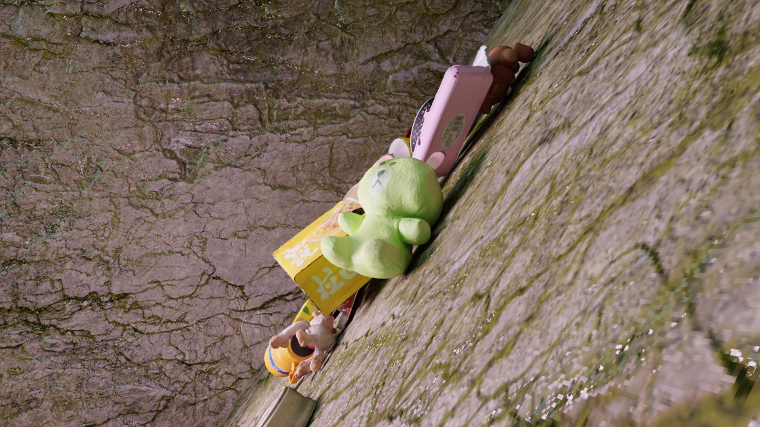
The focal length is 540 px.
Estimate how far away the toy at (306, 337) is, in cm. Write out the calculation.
Opposite edges: (272, 348), (332, 316)
Physical size across the view ≈ 10.6 cm
Size in pixels = √((332 - 272)² + (348 - 316)²) = 68 px
Depth = focal length · physical size / size in pixels = 540 · 10.6 / 68 = 84.2 cm
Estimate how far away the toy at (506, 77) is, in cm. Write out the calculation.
Opposite edges: (529, 45), (479, 112)
Physical size across the view ≈ 13.1 cm
Size in pixels = √((529 - 479)² + (112 - 45)²) = 84 px
Depth = focal length · physical size / size in pixels = 540 · 13.1 / 84 = 84.2 cm
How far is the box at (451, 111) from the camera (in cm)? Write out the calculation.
Opposite edges: (485, 46), (429, 164)
Physical size across the view ≈ 20.6 cm
Size in pixels = √((485 - 429)² + (164 - 46)²) = 131 px
Depth = focal length · physical size / size in pixels = 540 · 20.6 / 131 = 84.9 cm
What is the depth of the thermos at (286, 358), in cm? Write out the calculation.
Opposite edges: (295, 335), (274, 375)
Physical size across the view ≈ 8.1 cm
Size in pixels = √((295 - 274)² + (375 - 335)²) = 45 px
Depth = focal length · physical size / size in pixels = 540 · 8.1 / 45 = 97.2 cm
